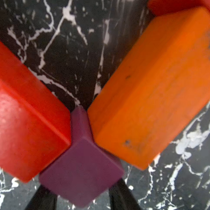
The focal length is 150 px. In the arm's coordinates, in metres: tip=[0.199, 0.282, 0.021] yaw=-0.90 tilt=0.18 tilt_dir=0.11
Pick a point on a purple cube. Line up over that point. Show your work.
Purple cube: at (82, 171)
Spot straight below the gripper: (91, 166)
Offset right in the picture ≈ -0.009 m
Offset up in the picture ≈ 0.027 m (as if seen from straight overhead; perspective puts the point's pixel below the landing spot)
Picture right, in the arm's axes = (cos(yaw), sin(yaw)) = (cos(-0.90), sin(-0.90)) = (0.622, -0.783)
Picture up, in the arm's axes = (-sin(yaw), cos(yaw)) = (0.783, 0.622)
Move = offset right * picture right + offset up * picture up = -0.009 * (0.622, -0.783) + 0.027 * (0.783, 0.622) = (0.016, 0.024) m
Target = tip + move = (0.199, 0.282) + (0.016, 0.024) = (0.215, 0.306) m
Distance to move = sqrt(0.016^2 + 0.024^2) = 0.029 m
Already lined up (within 0.02 m)? 0.029 >= 0.02, so no
